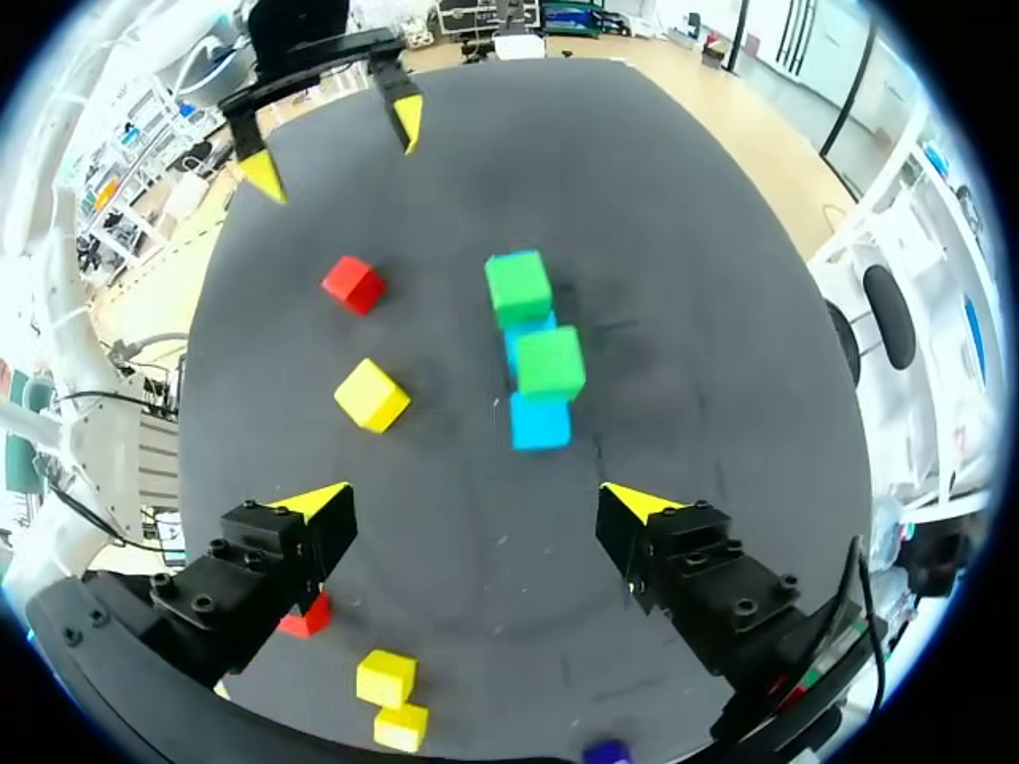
Operator: The blue cube at (538, 425) is where the yellow cube at (370, 397) has to end up. Which way does it move, left or right?
Robot: right
Operator: From the camera's view, compared with the blue cube at (538, 425), is the red cube at (352, 282) right or left?
Robot: left
Operator: If someone slid the red cube at (352, 282) over to the blue cube at (538, 425), would it travel up or down in the frame?
Robot: down
